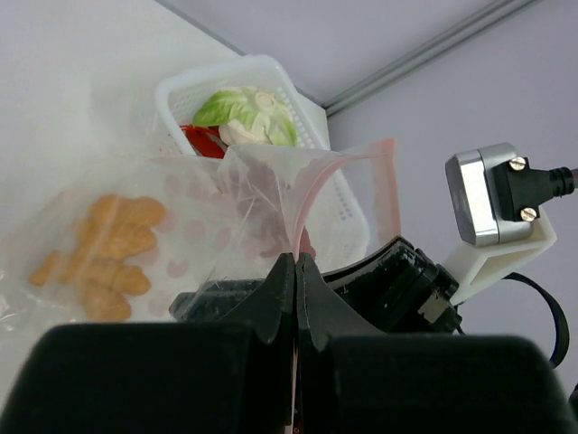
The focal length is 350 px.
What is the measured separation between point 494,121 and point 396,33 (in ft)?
0.821

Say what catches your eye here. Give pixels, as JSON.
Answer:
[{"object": "pink zip strip", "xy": [388, 185]}]

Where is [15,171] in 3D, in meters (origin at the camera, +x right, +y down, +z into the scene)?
(-0.272, -0.045, 0.341)

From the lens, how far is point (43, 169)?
0.359 metres

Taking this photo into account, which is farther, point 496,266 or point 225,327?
point 496,266

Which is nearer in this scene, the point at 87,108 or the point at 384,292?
the point at 384,292

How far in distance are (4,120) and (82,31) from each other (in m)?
0.165

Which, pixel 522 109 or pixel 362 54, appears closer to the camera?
pixel 522 109

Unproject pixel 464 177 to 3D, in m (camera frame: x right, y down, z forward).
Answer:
(0.070, -0.016, 0.143)

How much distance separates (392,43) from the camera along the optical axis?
0.699 m

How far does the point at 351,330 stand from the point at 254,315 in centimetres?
2.4

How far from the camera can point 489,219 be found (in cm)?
14.1

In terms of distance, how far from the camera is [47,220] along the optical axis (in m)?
0.349

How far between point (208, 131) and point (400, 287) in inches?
16.90

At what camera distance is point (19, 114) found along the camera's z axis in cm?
35.7

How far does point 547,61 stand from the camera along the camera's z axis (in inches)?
22.60

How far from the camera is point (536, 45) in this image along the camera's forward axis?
590 mm

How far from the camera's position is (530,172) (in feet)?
0.435
